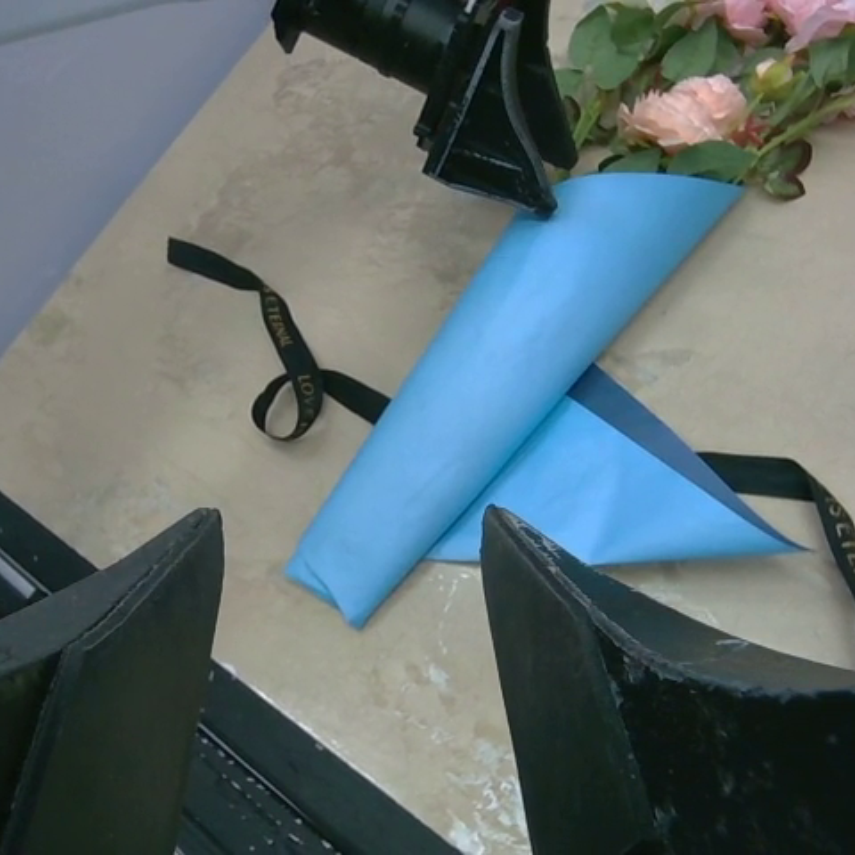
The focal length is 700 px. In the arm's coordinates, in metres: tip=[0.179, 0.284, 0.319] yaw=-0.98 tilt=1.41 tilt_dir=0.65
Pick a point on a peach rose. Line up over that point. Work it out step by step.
Peach rose: pixel (704, 107)
Going straight down, the gripper lands at: (538, 722)
Gap right in the image ≈ 0.163 m
Gap up in the image ≈ 0.358 m
Image right, in the arm's axes = (cos(yaw), sin(yaw)) = (cos(-0.98), sin(-0.98)) = (0.557, -0.830)
Image up, in the arm's axes = (-sin(yaw), cos(yaw)) = (0.830, 0.557)
Move = gap right · image right + gap up · image up = 0.163 · (0.557, -0.830) + 0.358 · (0.830, 0.557) = (0.388, 0.064) m
Target = tip + move = (0.179, 0.284) + (0.388, 0.064) = (0.567, 0.348) m
Distance to move = √(0.388² + 0.064²) = 0.393 m
Lined up already (within 0.02 m)? 0.393 ≥ 0.02, so no
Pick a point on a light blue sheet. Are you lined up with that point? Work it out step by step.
Light blue sheet: pixel (506, 419)
Going straight down, the gripper lands at: (538, 722)
Gap right in the image ≈ 0.007 m, ignoring height (the point only appears left of the landing spot because of the viewpoint)
Gap up in the image ≈ 0.172 m
Image right, in the arm's axes = (cos(yaw), sin(yaw)) = (cos(-0.98), sin(-0.98)) = (0.557, -0.830)
Image up, in the arm's axes = (-sin(yaw), cos(yaw)) = (0.830, 0.557)
Move = gap right · image right + gap up · image up = 0.007 · (0.557, -0.830) + 0.172 · (0.830, 0.557) = (0.147, 0.090) m
Target = tip + move = (0.179, 0.284) + (0.147, 0.090) = (0.326, 0.374) m
Distance to move = √(0.147² + 0.090²) = 0.172 m
Lined up (within 0.02 m)? 0.172 ≥ 0.02, so no
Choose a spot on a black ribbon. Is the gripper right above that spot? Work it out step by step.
Black ribbon: pixel (747, 472)
Going straight down, the gripper lands at: (538, 722)
Gap right in the image ≈ 0.138 m
Gap up in the image ≈ 0.131 m
Image right, in the arm's axes = (cos(yaw), sin(yaw)) = (cos(-0.98), sin(-0.98)) = (0.557, -0.830)
Image up, in the arm's axes = (-sin(yaw), cos(yaw)) = (0.830, 0.557)
Move = gap right · image right + gap up · image up = 0.138 · (0.557, -0.830) + 0.131 · (0.830, 0.557) = (0.186, -0.042) m
Target = tip + move = (0.179, 0.284) + (0.186, -0.042) = (0.365, 0.242) m
Distance to move = √(0.186² + (-0.042)²) = 0.191 m
Lined up (within 0.02 m)? 0.191 ≥ 0.02, so no
